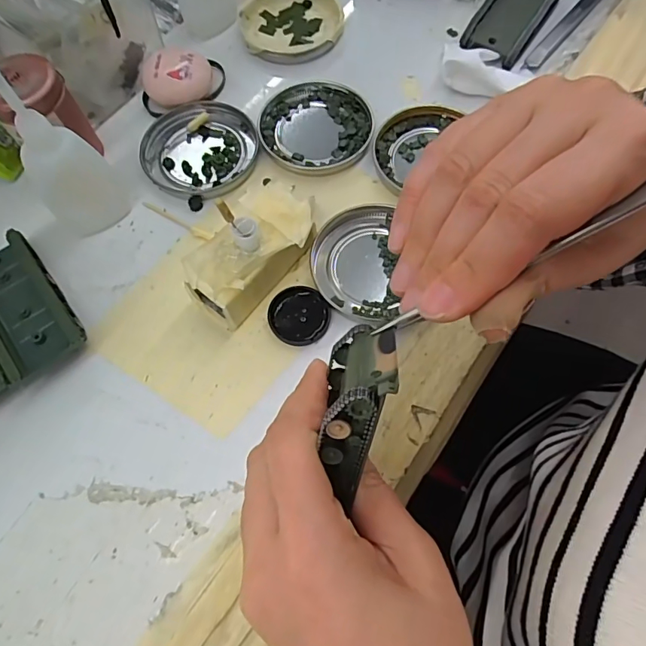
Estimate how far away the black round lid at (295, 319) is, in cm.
27.9
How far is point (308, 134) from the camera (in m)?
0.329
